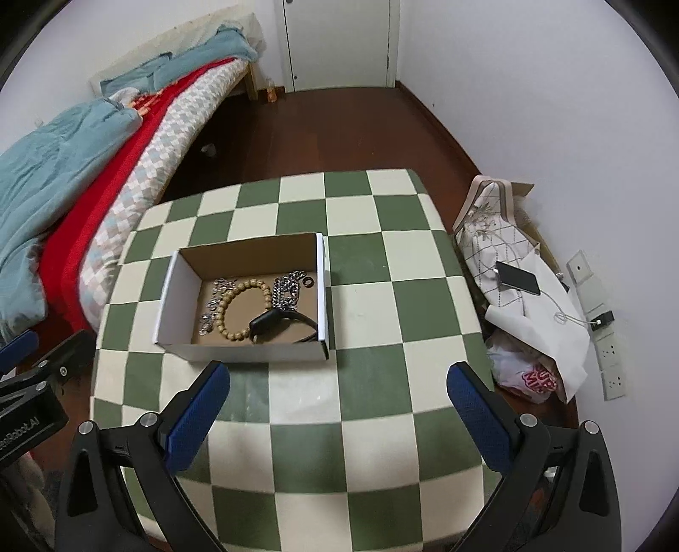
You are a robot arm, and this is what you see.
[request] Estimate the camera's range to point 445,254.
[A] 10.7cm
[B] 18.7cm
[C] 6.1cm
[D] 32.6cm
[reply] D
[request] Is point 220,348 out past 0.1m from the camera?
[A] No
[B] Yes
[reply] B
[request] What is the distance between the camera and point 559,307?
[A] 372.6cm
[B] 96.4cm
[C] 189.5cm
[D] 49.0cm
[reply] D
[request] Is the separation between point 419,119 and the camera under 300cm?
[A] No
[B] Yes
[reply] B
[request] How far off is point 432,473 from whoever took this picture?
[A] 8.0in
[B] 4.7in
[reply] A
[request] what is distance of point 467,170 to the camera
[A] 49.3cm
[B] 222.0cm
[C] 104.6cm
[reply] C
